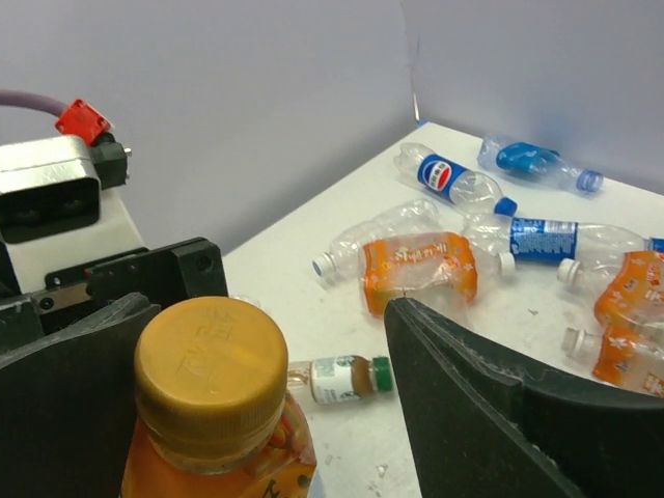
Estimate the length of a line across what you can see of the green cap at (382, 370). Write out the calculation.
Physical span ≈ 3.8 cm
Endpoints: (380, 357), (386, 391)
Span in the image = √((386 - 380)² + (391 - 357)²) = 35 px
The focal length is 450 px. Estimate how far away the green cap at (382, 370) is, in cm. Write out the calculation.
Depth = focal length × physical span / span in the image = 450 × 3.8 / 35 = 48.9 cm
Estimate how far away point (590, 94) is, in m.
0.638
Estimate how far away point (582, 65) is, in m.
0.626
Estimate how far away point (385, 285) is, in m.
0.579
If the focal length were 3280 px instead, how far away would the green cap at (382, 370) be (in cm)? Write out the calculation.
Depth = focal length × physical span / span in the image = 3280 × 3.8 / 35 = 356.1 cm
